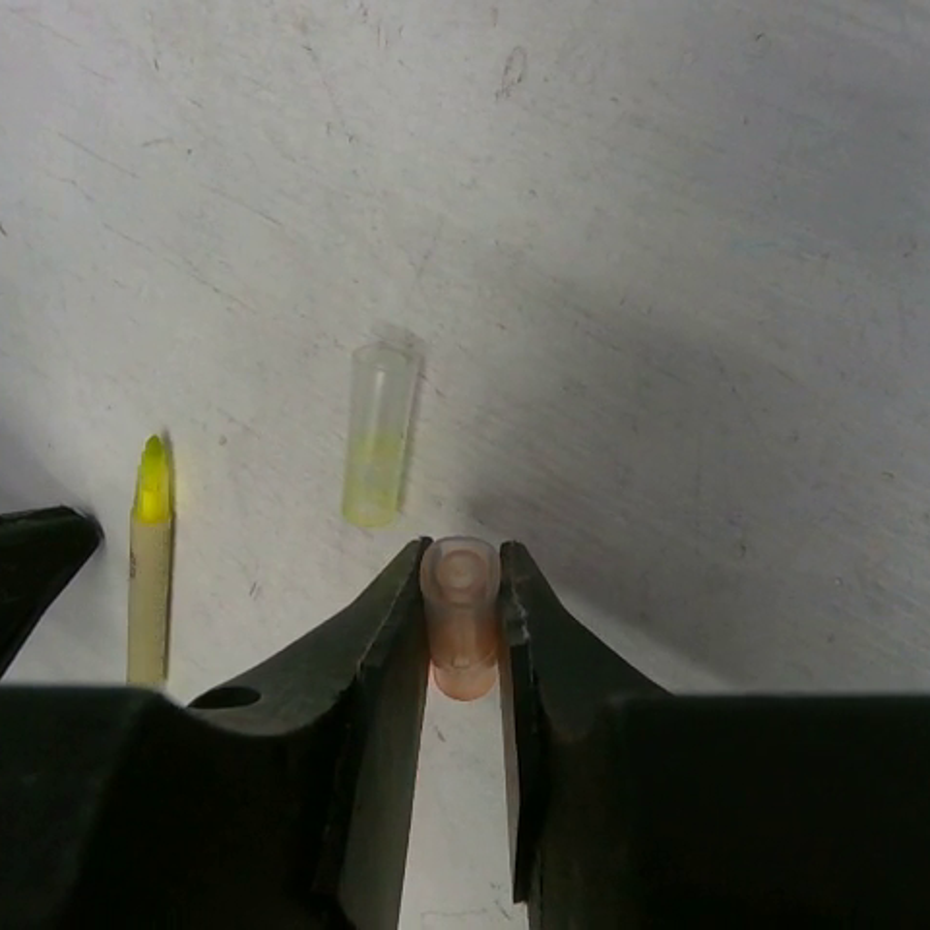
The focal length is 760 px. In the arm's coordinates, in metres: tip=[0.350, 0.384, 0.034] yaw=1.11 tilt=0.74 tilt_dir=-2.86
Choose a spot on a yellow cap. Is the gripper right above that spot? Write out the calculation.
Yellow cap: at (152, 508)
Where the gripper would land: (503, 535)
Gap right in the image ≈ -0.113 m
Gap up in the image ≈ -0.017 m, after correcting for the viewing angle (in raw pixels, the point is above the landing spot)
Image right, in the arm's axes = (cos(yaw), sin(yaw)) = (cos(1.11), sin(1.11)) = (0.445, 0.896)
Image up, in the arm's axes = (-sin(yaw), cos(yaw)) = (-0.896, 0.445)
Move = gap right · image right + gap up · image up = -0.113 · (0.445, 0.896) + (-0.017) · (-0.896, 0.445) = (-0.035, -0.109) m
Target = tip + move = (0.350, 0.384) + (-0.035, -0.109) = (0.315, 0.275) m
Length of the move = √((-0.035)² + (-0.109)²) = 0.114 m
Lined up (within 0.02 m)? 0.114 ≥ 0.02, so no
